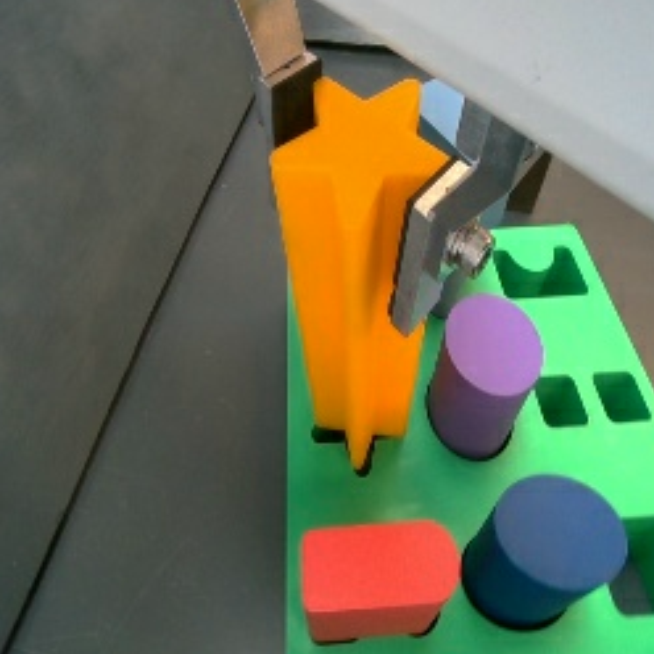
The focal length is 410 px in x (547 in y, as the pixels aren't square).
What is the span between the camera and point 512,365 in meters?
0.209

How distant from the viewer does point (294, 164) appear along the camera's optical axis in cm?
13.4

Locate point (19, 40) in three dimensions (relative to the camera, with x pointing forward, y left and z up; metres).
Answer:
(0.315, 0.238, 0.166)

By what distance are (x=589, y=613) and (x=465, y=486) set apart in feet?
0.228

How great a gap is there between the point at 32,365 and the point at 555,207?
465 millimetres

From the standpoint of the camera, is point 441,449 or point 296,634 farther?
point 441,449

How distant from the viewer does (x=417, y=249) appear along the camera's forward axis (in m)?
0.116

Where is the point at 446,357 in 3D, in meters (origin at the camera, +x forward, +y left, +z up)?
(0.215, -0.062, -0.012)

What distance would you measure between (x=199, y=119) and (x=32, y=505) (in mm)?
310

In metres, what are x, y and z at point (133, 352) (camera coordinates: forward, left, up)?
(0.330, 0.157, -0.015)

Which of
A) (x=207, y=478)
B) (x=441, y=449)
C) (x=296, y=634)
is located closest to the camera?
(x=296, y=634)

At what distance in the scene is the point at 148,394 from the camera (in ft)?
1.047

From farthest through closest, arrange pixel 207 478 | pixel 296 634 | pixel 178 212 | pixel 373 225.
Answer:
pixel 178 212, pixel 207 478, pixel 296 634, pixel 373 225

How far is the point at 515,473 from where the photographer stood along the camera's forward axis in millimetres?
234

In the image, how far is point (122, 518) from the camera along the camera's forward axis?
0.273 meters

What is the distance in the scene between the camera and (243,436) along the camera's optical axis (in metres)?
0.301

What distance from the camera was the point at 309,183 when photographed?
13.4 cm

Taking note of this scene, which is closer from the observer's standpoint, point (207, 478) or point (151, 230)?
point (207, 478)

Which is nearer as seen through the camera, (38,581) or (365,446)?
(365,446)

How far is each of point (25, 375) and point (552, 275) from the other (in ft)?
1.296

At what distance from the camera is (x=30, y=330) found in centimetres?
27.7

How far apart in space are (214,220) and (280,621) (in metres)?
0.284

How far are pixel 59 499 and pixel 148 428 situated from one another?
6.5cm
